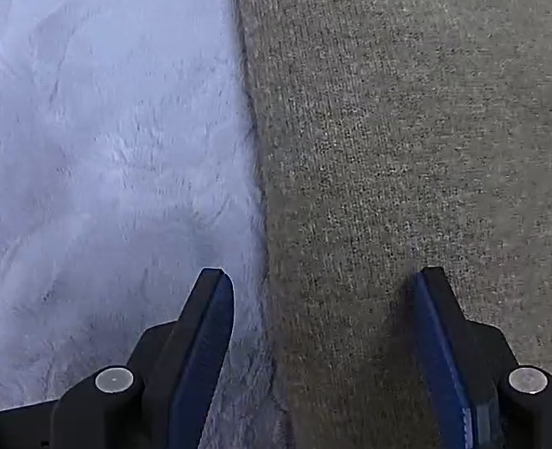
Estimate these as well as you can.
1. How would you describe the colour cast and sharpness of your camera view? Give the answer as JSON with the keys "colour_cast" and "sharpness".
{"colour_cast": "bluish", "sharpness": "slightly soft"}
2. Camera-to-pixel column 402, row 38 range (m)? No need to be exact. Number only.
0.14
3. So how far away from us is pixel column 549, row 297 in this picture (m)? No need to be exact. Number only.
0.13
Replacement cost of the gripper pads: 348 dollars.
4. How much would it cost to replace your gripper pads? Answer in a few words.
348 dollars
5. What depth does the camera see the taupe knit sweater at column 486, row 121 at (m)? No need to be exact. Number only.
0.14
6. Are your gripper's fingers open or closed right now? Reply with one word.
Open
7. how far away is pixel column 7, row 276 from the camera in this shot
Give it in m. No need to be exact. Number only.
0.15
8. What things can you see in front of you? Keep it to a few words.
Brownish knit fabric, pale fluffy fabric, gripper fingers
